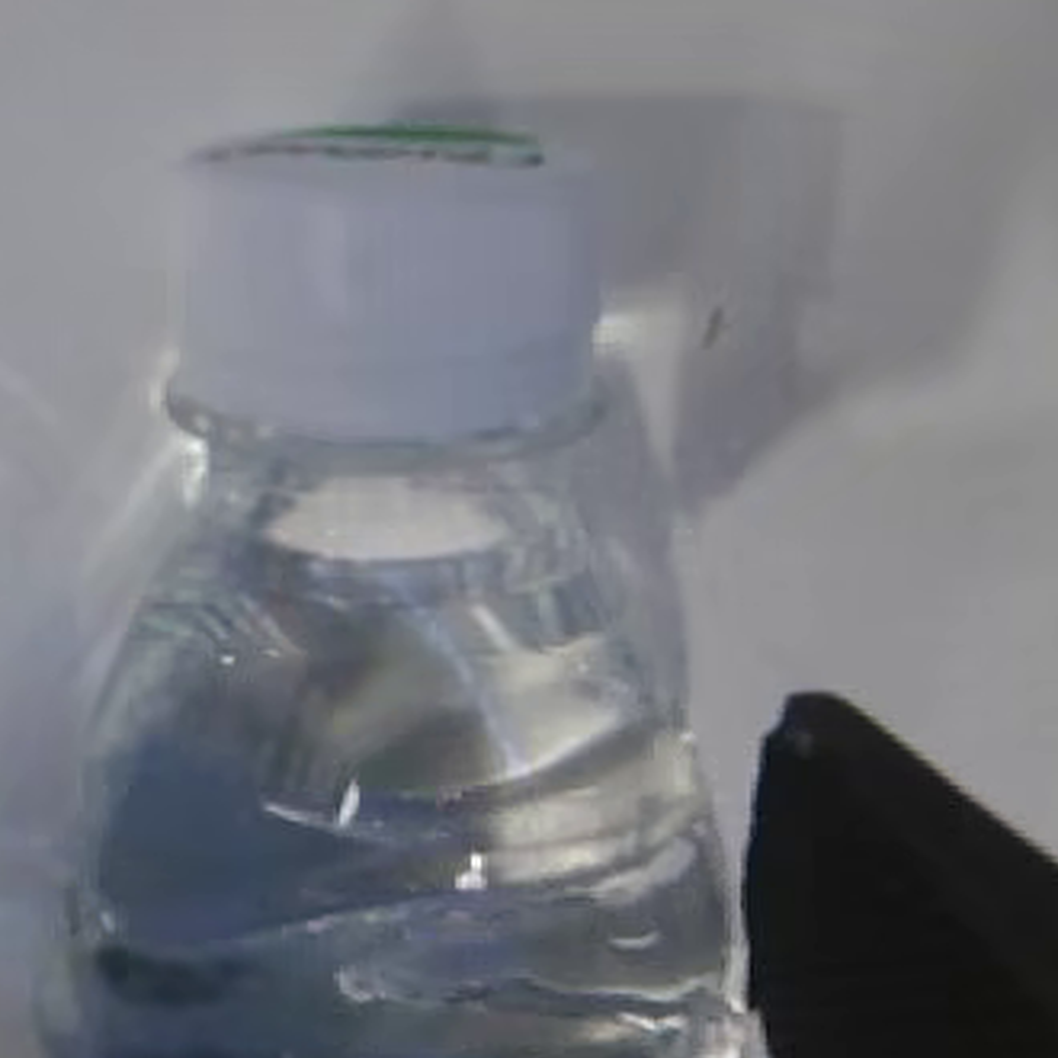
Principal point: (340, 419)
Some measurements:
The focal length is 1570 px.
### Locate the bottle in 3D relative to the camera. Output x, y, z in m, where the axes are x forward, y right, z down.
(0.156, 0.005, 0.054)

